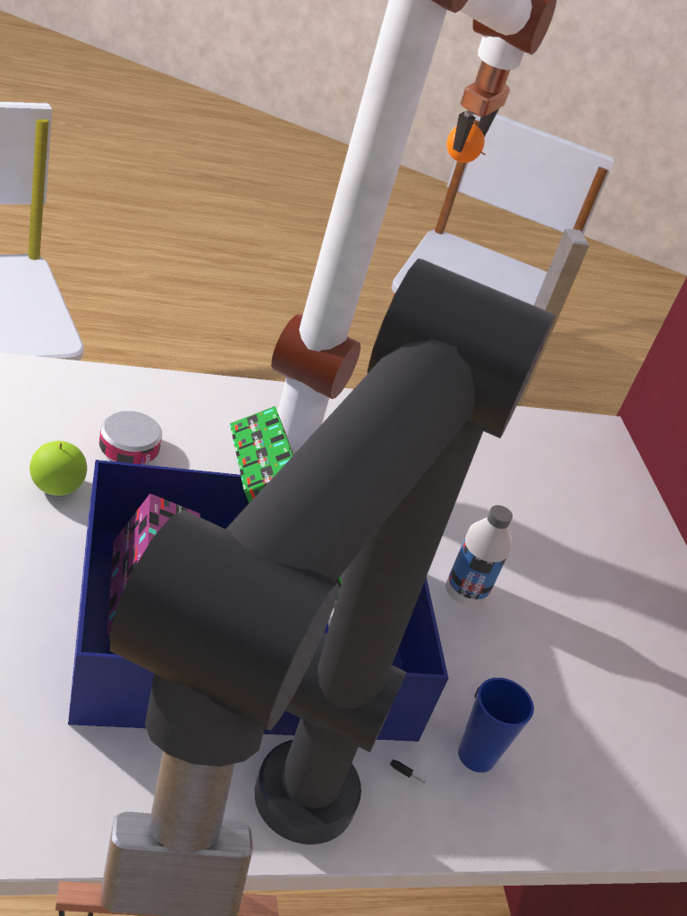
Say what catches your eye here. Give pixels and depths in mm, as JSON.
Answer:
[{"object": "plug", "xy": [405, 770], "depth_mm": 1229}, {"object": "cup", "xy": [489, 732], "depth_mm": 1204}]

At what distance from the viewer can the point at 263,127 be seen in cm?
464.4

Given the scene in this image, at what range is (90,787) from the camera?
3.715 feet

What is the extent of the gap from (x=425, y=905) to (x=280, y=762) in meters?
1.126

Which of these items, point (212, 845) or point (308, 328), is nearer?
point (212, 845)

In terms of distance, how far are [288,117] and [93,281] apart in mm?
1660

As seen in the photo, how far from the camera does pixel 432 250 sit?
10.432ft

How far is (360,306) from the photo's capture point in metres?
3.740

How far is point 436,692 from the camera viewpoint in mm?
1215

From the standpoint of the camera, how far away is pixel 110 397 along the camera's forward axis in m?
1.614

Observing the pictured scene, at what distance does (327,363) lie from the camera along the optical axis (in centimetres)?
144.3

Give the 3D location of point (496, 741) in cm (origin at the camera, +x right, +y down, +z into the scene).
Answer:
(17.1, 31.5, 121.1)

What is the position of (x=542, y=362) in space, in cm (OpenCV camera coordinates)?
(68.3, -32.7, 374.0)

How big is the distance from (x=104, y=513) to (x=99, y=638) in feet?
0.587

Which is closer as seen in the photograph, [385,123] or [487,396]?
[487,396]

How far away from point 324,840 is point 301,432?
0.589m

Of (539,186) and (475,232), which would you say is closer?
(539,186)

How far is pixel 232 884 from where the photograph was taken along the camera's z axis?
62.2 centimetres
